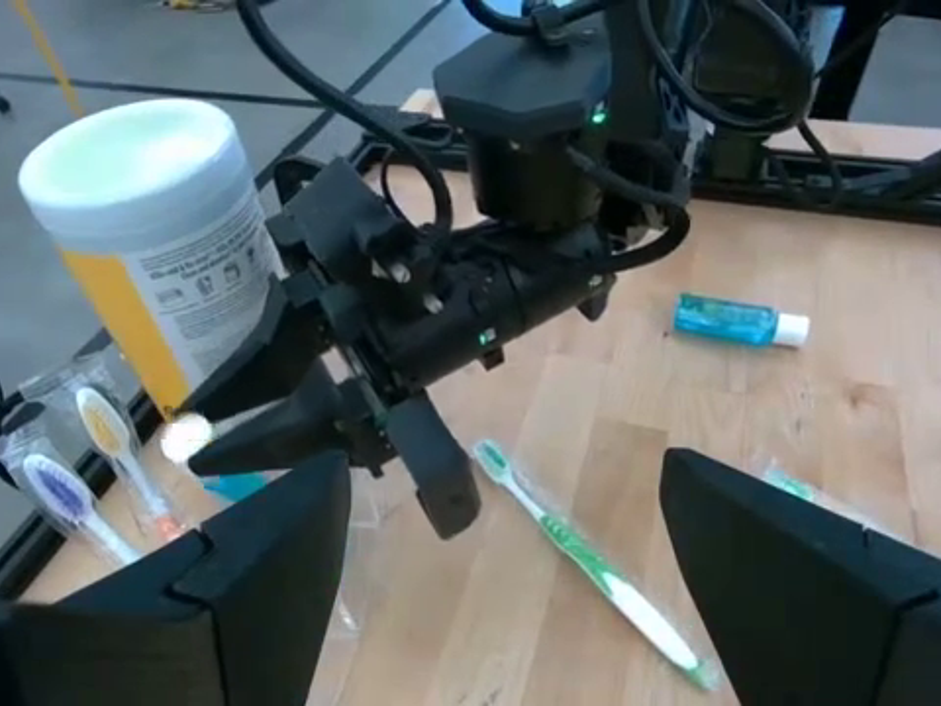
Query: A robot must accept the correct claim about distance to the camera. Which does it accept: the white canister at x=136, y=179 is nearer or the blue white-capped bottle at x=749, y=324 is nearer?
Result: The white canister is nearer.
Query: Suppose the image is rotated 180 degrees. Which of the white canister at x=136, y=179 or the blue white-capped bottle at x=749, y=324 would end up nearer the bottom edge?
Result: The white canister.
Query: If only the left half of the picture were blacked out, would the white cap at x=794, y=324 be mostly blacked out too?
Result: No.
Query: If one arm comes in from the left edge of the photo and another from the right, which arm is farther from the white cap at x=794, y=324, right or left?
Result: Left.
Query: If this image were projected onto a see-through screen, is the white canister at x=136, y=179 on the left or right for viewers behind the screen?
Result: Right.
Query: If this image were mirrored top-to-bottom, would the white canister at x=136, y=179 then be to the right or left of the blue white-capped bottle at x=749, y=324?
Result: Left.
